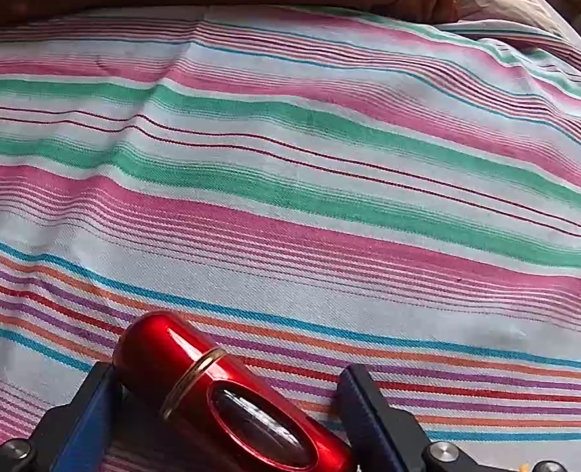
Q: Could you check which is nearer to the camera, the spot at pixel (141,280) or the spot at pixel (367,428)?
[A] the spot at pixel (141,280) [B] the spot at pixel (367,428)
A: [B]
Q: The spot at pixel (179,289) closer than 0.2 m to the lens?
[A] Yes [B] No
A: [A]
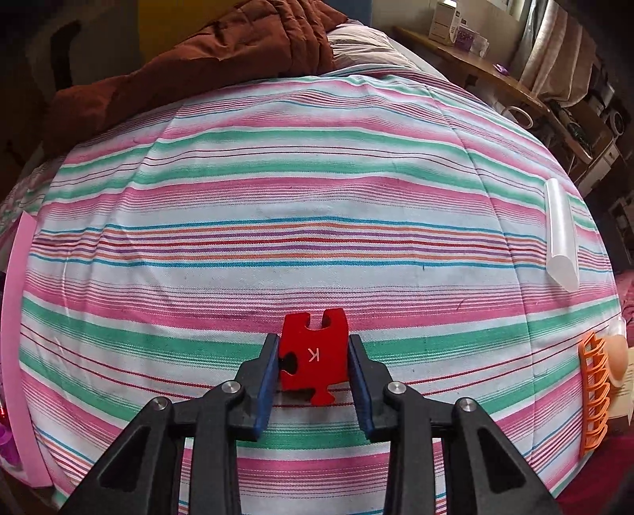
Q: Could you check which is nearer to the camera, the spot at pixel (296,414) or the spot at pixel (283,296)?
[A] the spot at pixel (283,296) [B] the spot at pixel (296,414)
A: [B]
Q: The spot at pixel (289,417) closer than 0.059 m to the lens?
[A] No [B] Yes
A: [A]
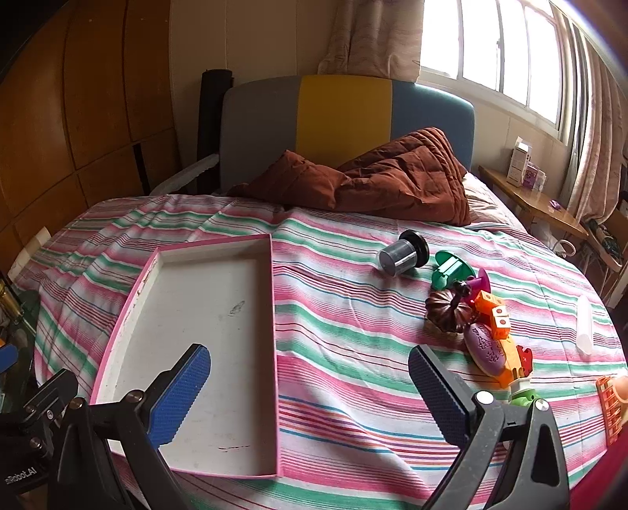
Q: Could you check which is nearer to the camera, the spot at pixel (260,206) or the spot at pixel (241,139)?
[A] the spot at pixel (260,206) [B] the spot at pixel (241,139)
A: [A]
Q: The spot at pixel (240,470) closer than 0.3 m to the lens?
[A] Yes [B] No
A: [A]
